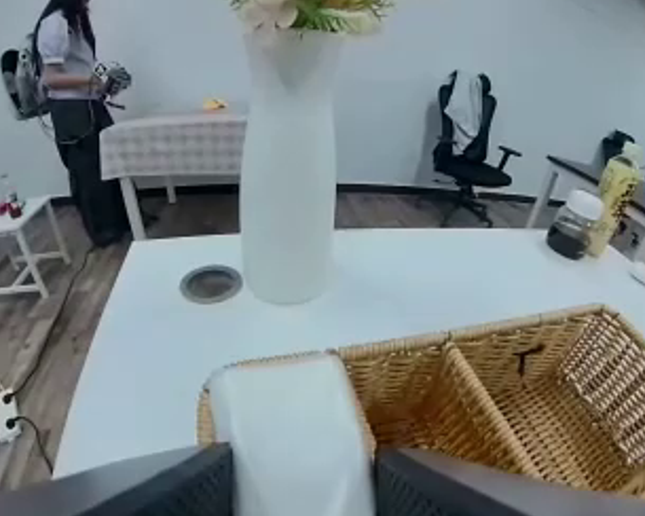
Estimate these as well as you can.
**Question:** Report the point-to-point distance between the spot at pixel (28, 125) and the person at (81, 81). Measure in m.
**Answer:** 1.3 meters

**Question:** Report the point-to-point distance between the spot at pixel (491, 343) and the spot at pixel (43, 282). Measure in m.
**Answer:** 2.1 meters

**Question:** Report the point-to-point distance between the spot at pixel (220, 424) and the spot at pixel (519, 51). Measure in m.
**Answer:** 3.5 meters

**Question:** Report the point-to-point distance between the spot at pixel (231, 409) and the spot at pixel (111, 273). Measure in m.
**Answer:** 1.9 meters

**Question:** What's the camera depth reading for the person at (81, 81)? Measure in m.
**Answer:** 1.3 meters

